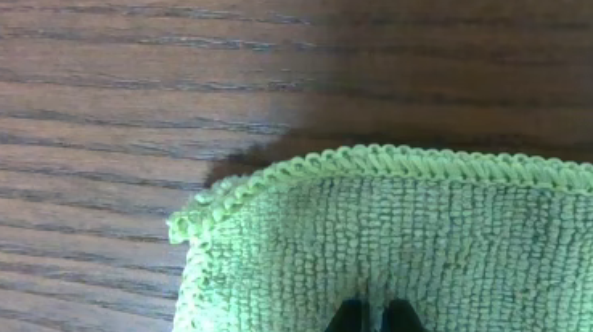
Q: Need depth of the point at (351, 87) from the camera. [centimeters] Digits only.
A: 8.9
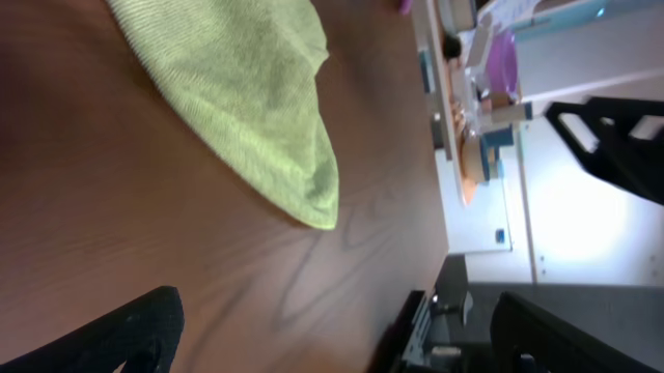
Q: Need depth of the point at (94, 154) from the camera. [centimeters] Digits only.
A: 16.6
